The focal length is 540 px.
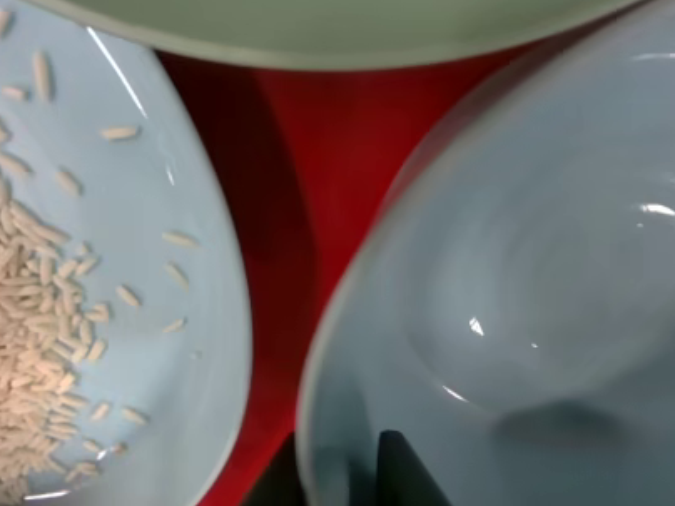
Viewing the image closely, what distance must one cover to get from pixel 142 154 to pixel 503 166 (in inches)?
2.45

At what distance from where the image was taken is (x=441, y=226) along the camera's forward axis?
9.4 centimetres

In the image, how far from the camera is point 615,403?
0.384ft

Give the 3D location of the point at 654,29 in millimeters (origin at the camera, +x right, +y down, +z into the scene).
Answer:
(45, -32, 76)

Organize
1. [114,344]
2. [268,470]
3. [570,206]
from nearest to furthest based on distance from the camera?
[268,470], [570,206], [114,344]

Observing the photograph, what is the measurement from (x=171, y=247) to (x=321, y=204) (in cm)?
3.0

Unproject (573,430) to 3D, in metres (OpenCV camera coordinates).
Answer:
(0.053, 0.039, 0.119)

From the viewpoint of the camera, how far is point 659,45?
0.255 ft

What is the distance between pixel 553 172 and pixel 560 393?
51 millimetres

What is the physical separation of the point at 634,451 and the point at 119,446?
120mm

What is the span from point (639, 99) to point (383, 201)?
0.04 meters

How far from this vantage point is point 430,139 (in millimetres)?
92

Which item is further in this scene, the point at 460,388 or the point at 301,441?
the point at 460,388

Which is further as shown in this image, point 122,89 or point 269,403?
point 269,403

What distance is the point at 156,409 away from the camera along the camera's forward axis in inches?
4.95

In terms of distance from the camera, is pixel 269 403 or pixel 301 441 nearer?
pixel 301 441

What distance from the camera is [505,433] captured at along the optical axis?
0.384 ft

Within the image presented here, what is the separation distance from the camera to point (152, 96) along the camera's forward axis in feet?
0.30

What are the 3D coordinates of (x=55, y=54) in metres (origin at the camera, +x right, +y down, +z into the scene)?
(-0.046, -0.032, 0.089)

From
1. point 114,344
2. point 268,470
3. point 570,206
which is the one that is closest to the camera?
point 268,470

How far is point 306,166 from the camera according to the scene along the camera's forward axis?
10.1 cm

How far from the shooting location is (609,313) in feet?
0.35

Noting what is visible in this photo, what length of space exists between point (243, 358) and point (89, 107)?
55 millimetres
